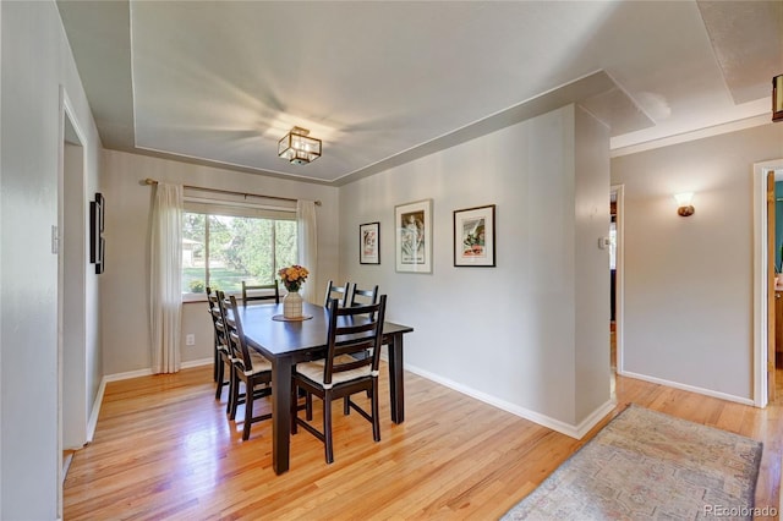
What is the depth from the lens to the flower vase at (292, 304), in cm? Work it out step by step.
Edges: (292, 291), (292, 319)
True size across the view ≈ 24.0 cm
Size in pixels = 319 - 291 = 28 px
Focal length ≈ 340 px
Depth = focal length × true size / size in pixels = 340 × 24.0 / 28 = 291.4 cm
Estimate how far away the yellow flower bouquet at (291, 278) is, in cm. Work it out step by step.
Edges: (277, 274), (309, 274)
True size across the view ≈ 27.8 cm
Size in pixels = 309 - 277 = 32 px
Depth = focal length × true size / size in pixels = 340 × 27.8 / 32 = 295.4 cm
